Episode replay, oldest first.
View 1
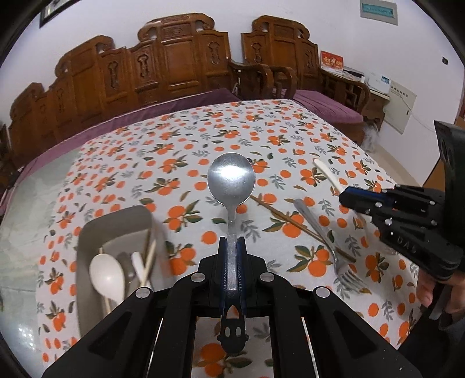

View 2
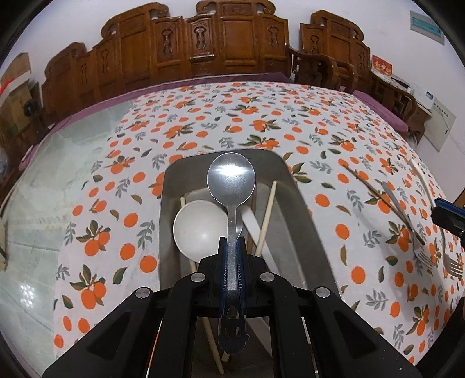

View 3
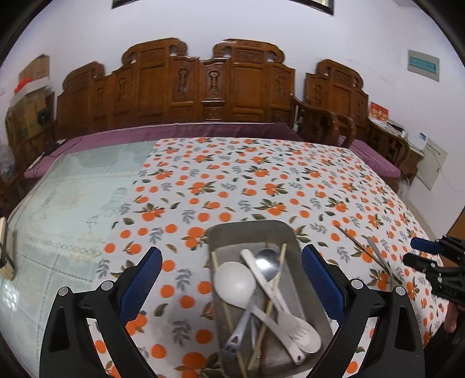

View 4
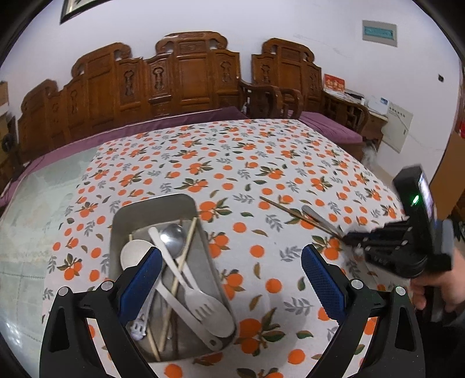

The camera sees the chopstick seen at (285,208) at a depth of 309 mm.
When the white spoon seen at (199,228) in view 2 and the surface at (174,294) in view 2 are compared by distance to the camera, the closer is the surface at (174,294) in view 2.
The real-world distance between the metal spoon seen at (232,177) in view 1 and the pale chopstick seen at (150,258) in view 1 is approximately 147 mm.
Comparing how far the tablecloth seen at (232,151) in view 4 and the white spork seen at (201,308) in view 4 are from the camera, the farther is the tablecloth.
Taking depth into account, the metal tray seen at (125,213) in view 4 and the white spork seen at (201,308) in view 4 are 168 mm apart.
